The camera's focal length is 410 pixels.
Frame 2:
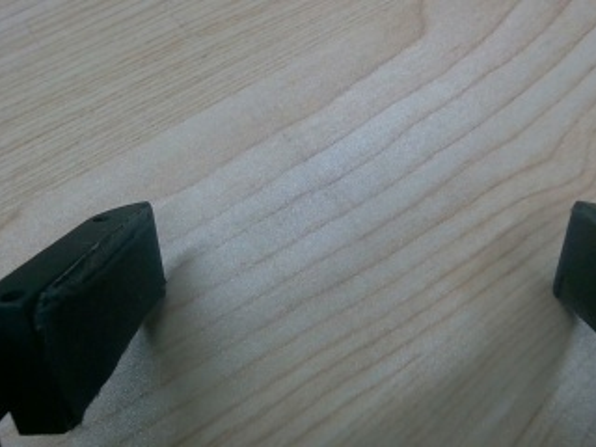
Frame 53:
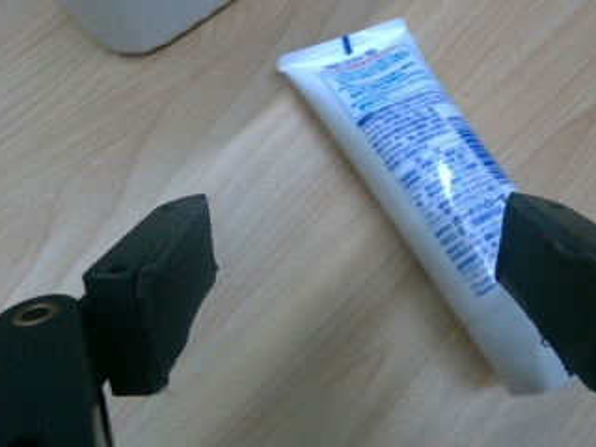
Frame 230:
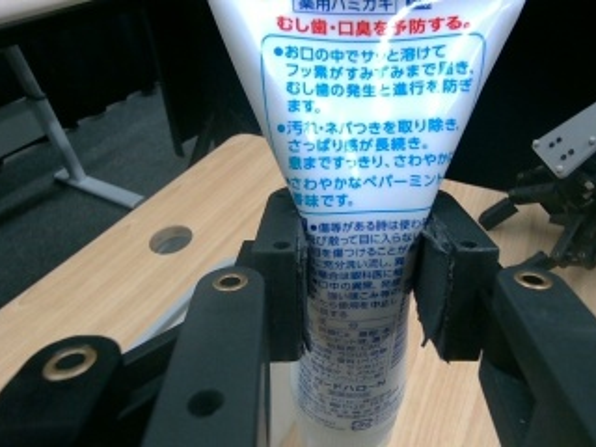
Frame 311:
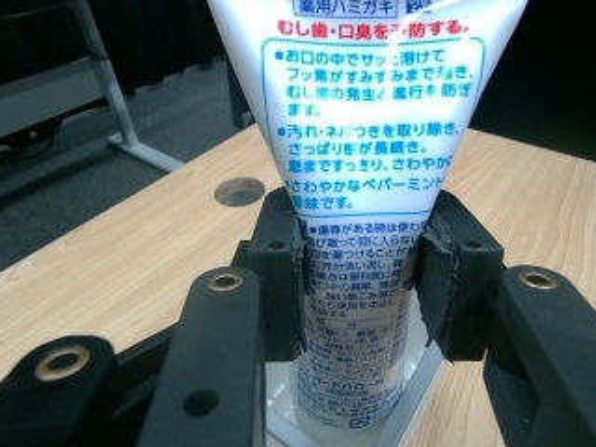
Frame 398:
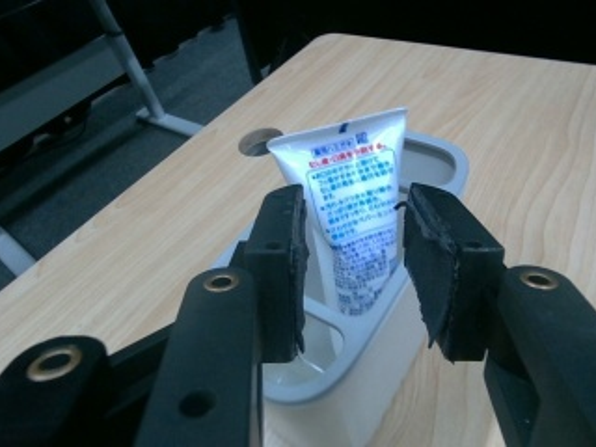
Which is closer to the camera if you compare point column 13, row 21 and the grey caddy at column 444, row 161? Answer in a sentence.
Of point column 13, row 21 and the grey caddy at column 444, row 161, the lower depth value goes to the grey caddy at column 444, row 161.
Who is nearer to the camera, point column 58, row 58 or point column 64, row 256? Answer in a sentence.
When point column 58, row 58 and point column 64, row 256 are compared by distance to the camera, the closer is point column 64, row 256.
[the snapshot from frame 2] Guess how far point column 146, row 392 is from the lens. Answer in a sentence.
The z-distance from the camera to point column 146, row 392 is 3.5 in.
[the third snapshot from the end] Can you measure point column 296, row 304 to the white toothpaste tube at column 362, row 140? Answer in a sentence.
Measured point to point, point column 296, row 304 and the white toothpaste tube at column 362, row 140 are 1.4 in apart.
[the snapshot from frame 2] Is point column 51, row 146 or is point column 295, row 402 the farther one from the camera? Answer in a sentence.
Of point column 51, row 146 and point column 295, row 402, the one farther from the camera is point column 51, row 146.
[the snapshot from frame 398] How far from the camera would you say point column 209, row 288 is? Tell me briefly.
The scene depth at point column 209, row 288 is 2.9 in.
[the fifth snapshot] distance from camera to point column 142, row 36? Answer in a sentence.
In camera coordinates, point column 142, row 36 has a depth of 83.4 in.
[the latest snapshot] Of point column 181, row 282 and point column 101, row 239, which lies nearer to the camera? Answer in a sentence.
Of the two, point column 181, row 282 and point column 101, row 239, the one nearest the camera is point column 181, row 282.
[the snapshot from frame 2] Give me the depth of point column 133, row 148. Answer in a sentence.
Point column 133, row 148 appears at a camera distance of 4.4 in.
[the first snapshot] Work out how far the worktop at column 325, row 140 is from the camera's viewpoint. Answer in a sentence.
The camera is separated from the worktop at column 325, row 140 by 4.3 in.
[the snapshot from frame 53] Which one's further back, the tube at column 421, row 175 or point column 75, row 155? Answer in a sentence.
In terms of distance to the camera, between the tube at column 421, row 175 and point column 75, row 155 the larger belongs to point column 75, row 155.
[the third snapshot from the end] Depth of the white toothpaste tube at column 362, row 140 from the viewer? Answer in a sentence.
The depth of the white toothpaste tube at column 362, row 140 is 3.3 in.
